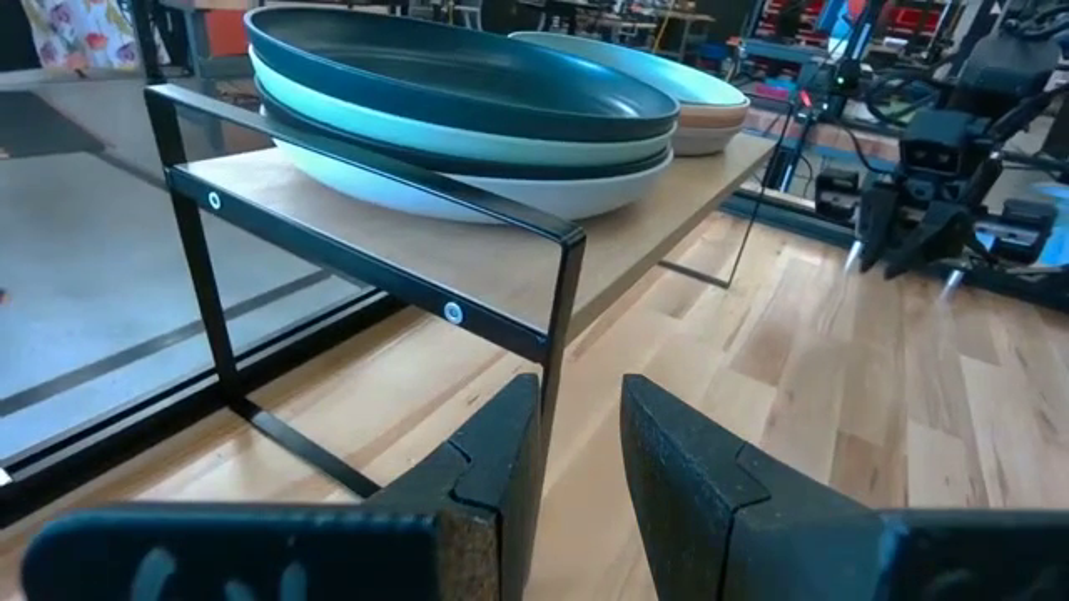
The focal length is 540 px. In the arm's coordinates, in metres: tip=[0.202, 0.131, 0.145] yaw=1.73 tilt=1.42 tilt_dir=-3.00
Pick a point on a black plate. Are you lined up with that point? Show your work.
Black plate: pixel (440, 74)
Where the gripper would land, going straight down: below the image
Offset right in the image ~ -0.072 m
Offset up in the image ~ 0.251 m
Image right, in the arm's axes = (cos(yaw), sin(yaw)) = (cos(1.73), sin(1.73)) = (-0.159, 0.987)
Image up, in the arm's axes = (-sin(yaw), cos(yaw)) = (-0.987, -0.159)
Move = offset right * image right + offset up * image up = -0.072 * (-0.159, 0.987) + 0.251 * (-0.987, -0.159) = (-0.236, -0.111) m
New position = tip + move = (0.202, 0.131) + (-0.236, -0.111) = (-0.034, 0.020) m
Length of the move = sqrt((-0.236)**2 + (-0.111)**2) = 0.261 m
Lined up (within 0.02 m)? 0.261 >= 0.02, so no
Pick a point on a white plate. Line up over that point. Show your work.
White plate: pixel (379, 126)
Where the gripper would land, going straight down: below the image
Offset right in the image ~ -0.066 m
Offset up in the image ~ 0.096 m
Image right, in the arm's axes = (cos(yaw), sin(yaw)) = (cos(1.73), sin(1.73)) = (-0.159, 0.987)
Image up, in the arm's axes = (-sin(yaw), cos(yaw)) = (-0.987, -0.159)
Move = offset right * image right + offset up * image up = -0.066 * (-0.159, 0.987) + 0.096 * (-0.987, -0.159) = (-0.084, -0.080) m
New position = tip + move = (0.202, 0.131) + (-0.084, -0.080) = (0.118, 0.051) m
Length of the move = sqrt((-0.084)**2 + (-0.080)**2) = 0.116 m
Already lined up (within 0.02 m)? 0.116 >= 0.02, so no
